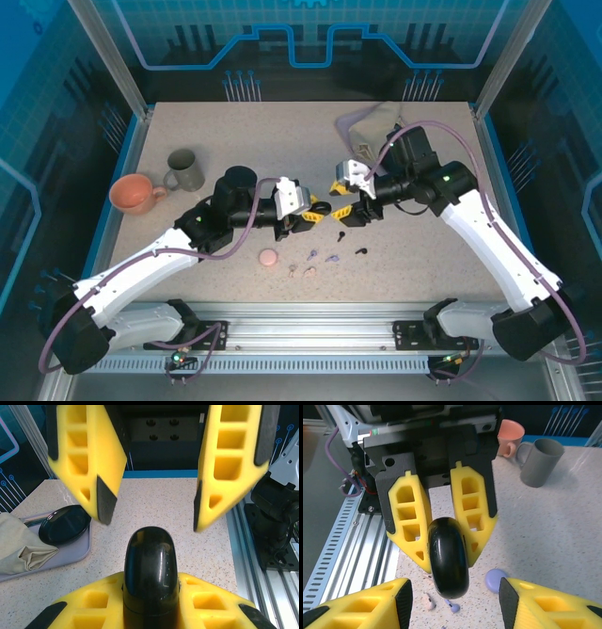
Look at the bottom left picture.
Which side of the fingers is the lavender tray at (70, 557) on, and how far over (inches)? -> It comes to 8.0 in to the left.
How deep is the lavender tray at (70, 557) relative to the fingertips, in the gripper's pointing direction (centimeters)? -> The lavender tray at (70, 557) is 28.2 cm ahead.
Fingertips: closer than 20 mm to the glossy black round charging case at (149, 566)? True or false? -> false
